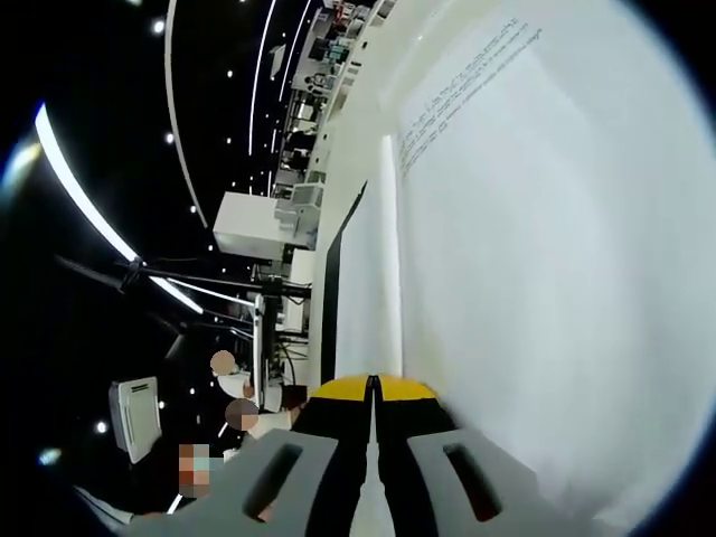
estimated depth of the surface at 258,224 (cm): 405
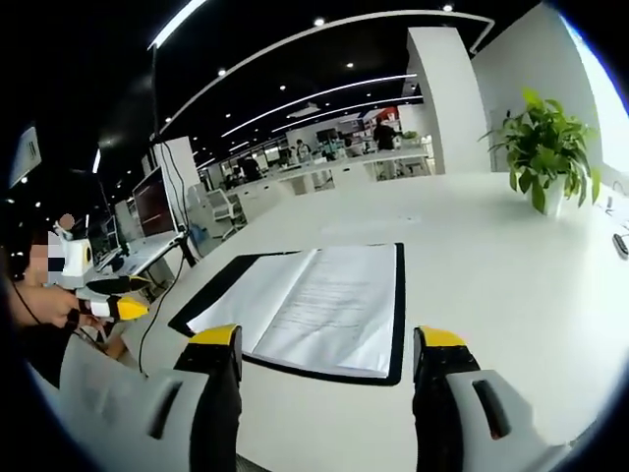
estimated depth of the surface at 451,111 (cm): 188
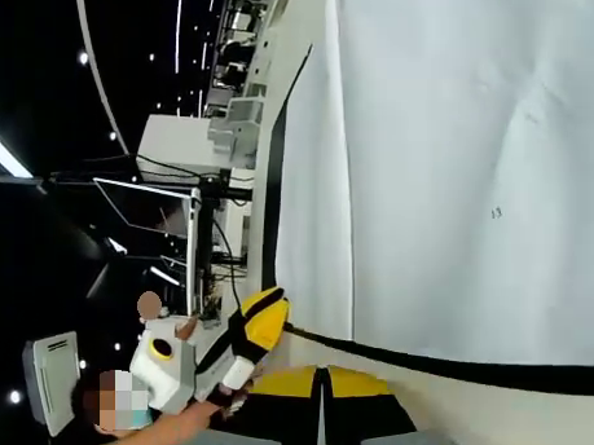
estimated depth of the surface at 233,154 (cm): 403
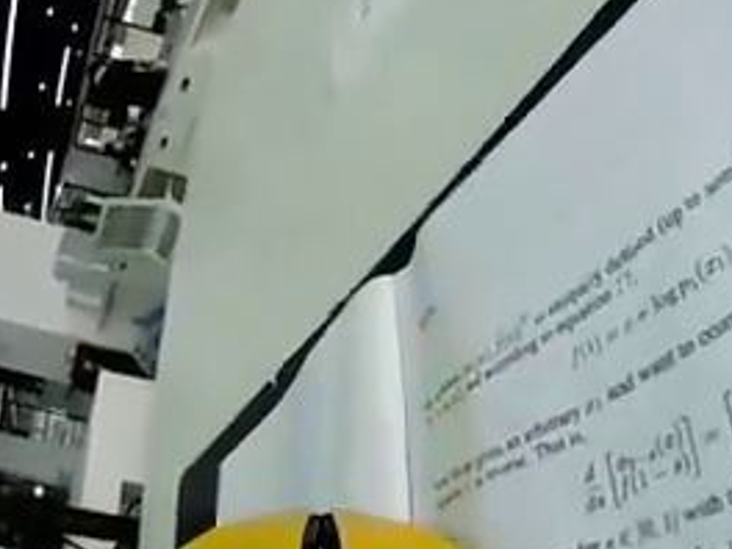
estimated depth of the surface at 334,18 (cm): 31
